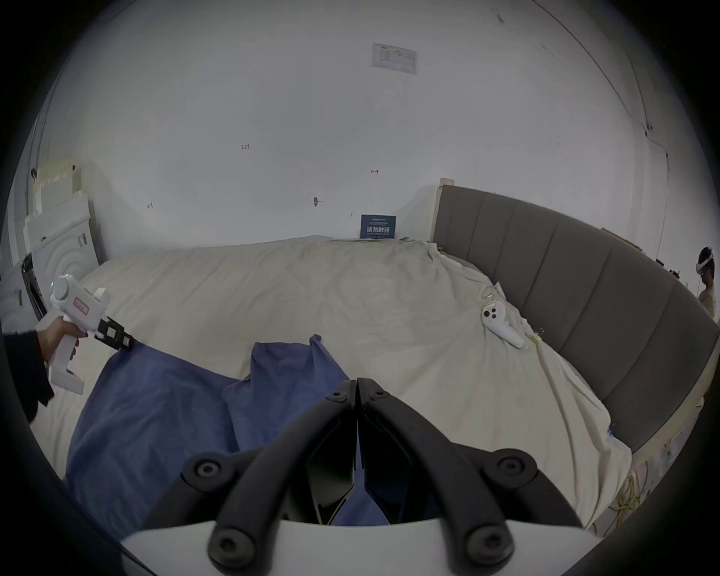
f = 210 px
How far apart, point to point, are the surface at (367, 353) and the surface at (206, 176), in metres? 1.068 metres
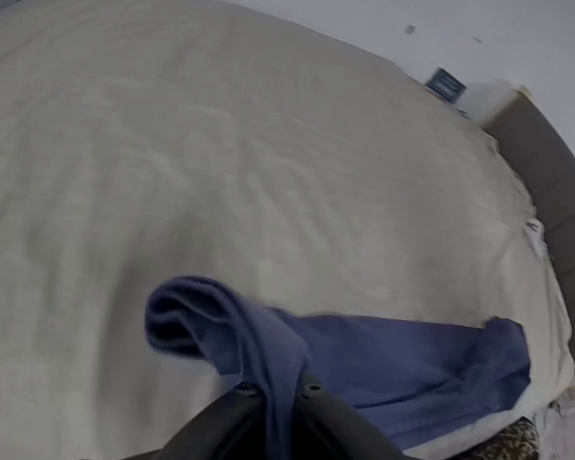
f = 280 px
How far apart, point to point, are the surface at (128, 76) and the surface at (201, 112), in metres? 0.149 metres
